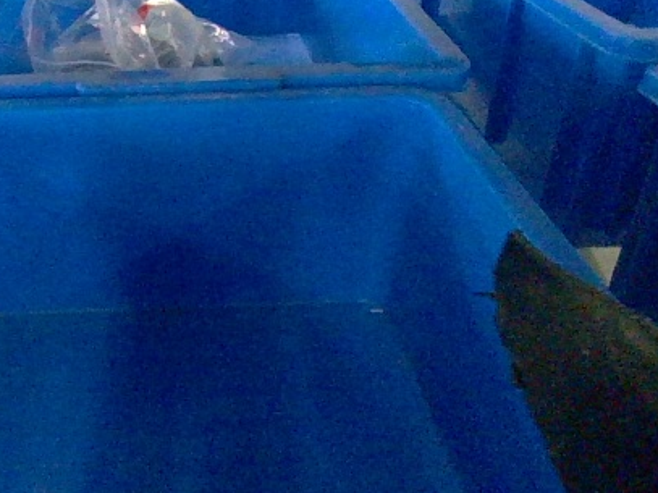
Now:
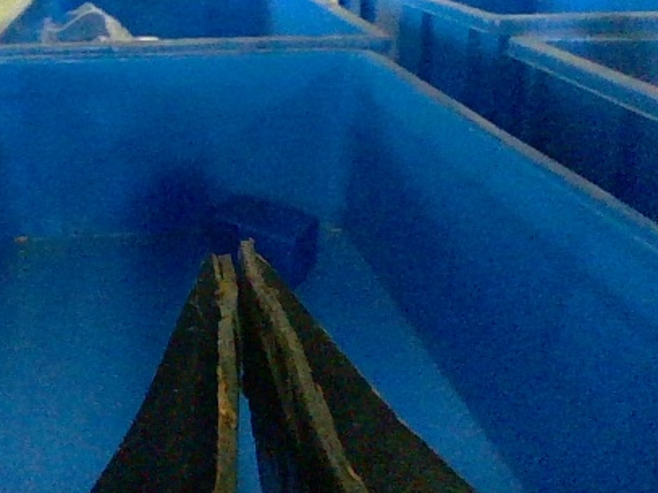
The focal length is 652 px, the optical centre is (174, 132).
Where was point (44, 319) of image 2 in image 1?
out of view
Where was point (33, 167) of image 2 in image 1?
out of view
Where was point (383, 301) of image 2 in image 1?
[433, 453]
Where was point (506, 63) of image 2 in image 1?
[635, 99]
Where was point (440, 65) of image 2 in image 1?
[530, 71]
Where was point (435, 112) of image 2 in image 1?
hidden
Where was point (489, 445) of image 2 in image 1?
out of view
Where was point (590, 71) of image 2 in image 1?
out of view
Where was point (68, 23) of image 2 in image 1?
out of view
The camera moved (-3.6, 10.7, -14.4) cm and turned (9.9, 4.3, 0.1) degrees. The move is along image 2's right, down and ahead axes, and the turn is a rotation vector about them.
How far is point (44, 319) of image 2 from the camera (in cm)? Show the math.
Same point in image 1: out of view, so can't triangulate
Estimated depth ≈ 45.4 cm
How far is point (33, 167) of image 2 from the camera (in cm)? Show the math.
Same point in image 1: out of view, so can't triangulate
Estimated depth ≈ 52.2 cm
